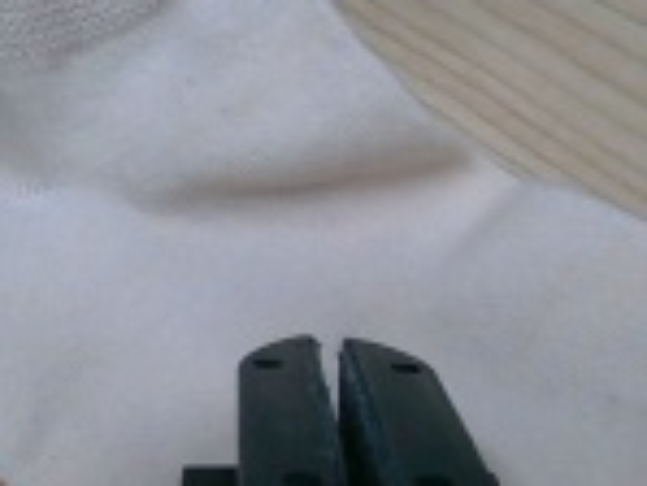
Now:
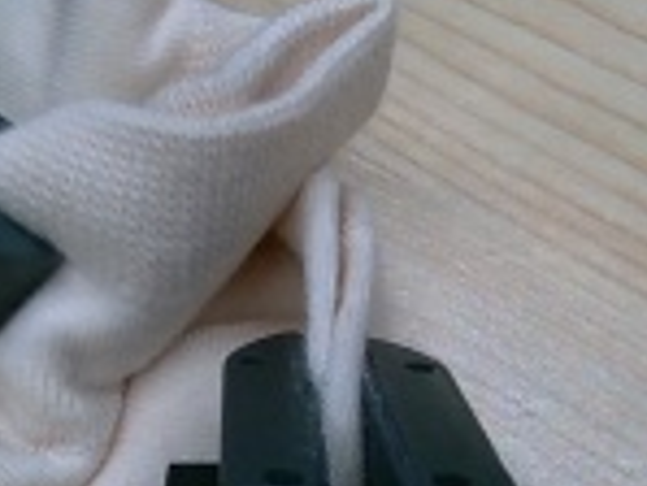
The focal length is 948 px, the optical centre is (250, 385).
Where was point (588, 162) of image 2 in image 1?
out of view
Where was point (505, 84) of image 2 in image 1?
[635, 85]
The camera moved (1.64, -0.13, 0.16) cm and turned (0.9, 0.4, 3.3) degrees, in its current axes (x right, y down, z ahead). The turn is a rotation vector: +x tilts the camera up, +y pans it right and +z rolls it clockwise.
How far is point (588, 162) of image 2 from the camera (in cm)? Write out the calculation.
In image 1: out of view, so can't triangulate
Depth by eye ≈ 13.6 cm
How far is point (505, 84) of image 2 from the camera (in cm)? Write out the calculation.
In image 1: (635, 85)
Lens distortion: small
Corrected for the turn = (635, 85) rotated by (-0.9, -0.4, -3.3) degrees = (608, 81)
Disparity in x = 608 - 505 = 103 px
Pixels from centre = 608 - 250 = 358 px
Depth = (focal length · move right - pixels from centre · move ahead) / disparity = (948 · 1.64 - 358 · 0.16) / 103 = (1554.72 - 57.28) / 103 = 1497.44 / 103 = 14.5 cm
